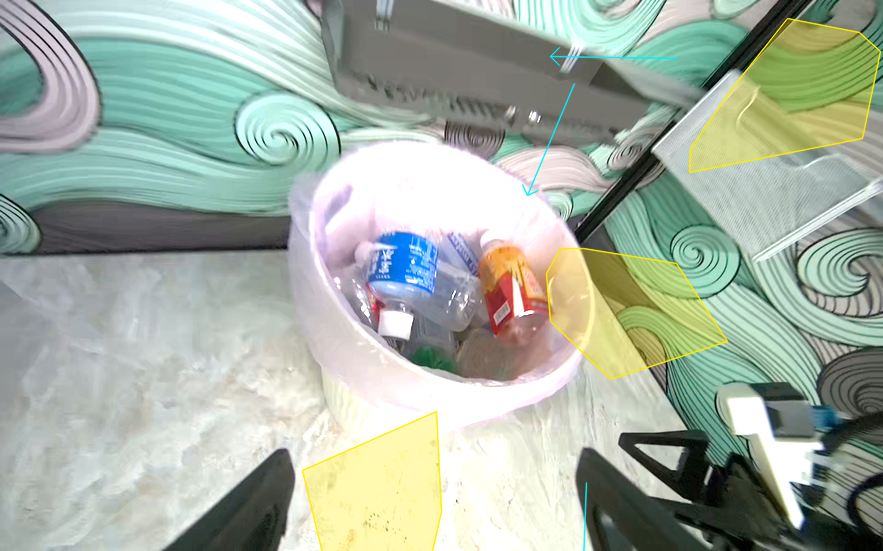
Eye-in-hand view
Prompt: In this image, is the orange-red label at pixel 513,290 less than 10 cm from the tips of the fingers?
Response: no

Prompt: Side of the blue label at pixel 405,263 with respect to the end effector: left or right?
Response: left

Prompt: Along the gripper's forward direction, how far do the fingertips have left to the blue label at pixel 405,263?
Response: roughly 20.7 cm

